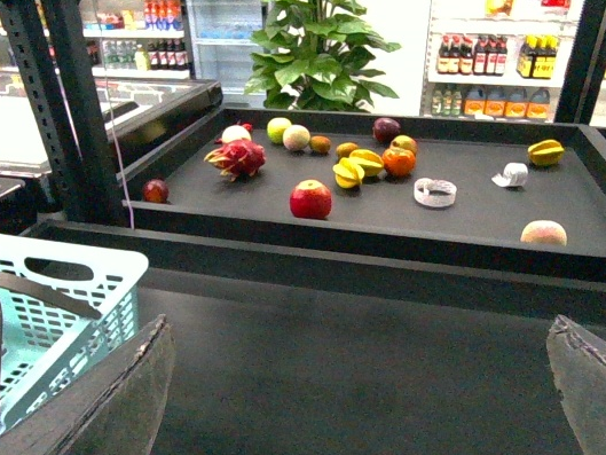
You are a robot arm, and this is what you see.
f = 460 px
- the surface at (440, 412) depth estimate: 58.9 cm
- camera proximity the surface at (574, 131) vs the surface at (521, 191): the surface at (521, 191)
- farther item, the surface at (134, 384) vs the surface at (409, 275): the surface at (409, 275)
